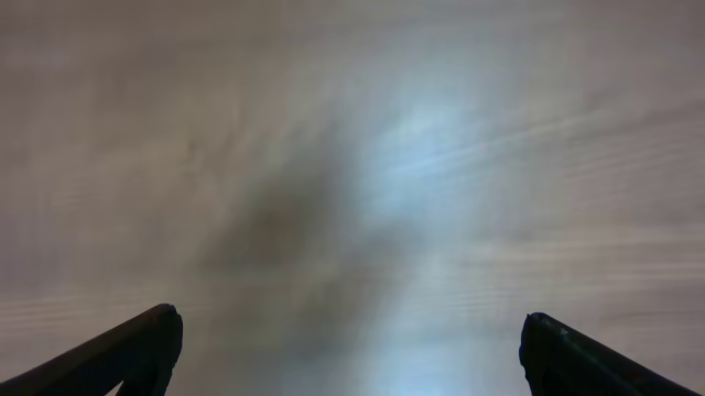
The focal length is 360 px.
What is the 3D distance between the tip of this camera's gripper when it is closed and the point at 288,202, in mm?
230

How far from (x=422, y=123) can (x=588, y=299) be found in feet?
0.71

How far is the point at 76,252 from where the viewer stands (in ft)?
1.04

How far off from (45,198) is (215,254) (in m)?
0.16

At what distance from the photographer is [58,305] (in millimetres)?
320

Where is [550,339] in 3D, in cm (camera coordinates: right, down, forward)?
(4.5, 3.3, 8.2)

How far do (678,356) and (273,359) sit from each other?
0.36 meters

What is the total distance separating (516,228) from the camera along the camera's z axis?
31.6cm

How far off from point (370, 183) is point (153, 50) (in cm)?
22.6

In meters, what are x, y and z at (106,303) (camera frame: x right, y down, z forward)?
(-0.223, 0.094, 0.319)

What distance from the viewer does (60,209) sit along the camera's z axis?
1.043 ft

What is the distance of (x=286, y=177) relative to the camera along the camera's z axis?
316 millimetres

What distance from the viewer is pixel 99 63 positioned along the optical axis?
315 mm

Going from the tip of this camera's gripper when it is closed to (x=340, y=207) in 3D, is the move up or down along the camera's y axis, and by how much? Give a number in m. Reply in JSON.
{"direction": "up", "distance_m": 0.026}

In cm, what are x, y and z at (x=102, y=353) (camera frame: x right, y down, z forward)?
(-4.8, 2.9, 6.7)

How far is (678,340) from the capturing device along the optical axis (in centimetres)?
31.7

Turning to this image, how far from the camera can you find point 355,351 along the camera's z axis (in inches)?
12.55

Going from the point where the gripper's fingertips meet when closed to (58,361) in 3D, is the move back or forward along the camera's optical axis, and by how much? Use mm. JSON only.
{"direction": "back", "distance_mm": 32}

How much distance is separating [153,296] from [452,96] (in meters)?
0.32

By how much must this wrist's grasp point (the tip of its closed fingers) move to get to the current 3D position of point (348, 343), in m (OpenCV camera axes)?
(-0.003, 0.096, 0.224)

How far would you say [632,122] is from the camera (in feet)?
1.03

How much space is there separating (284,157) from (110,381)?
0.843ft
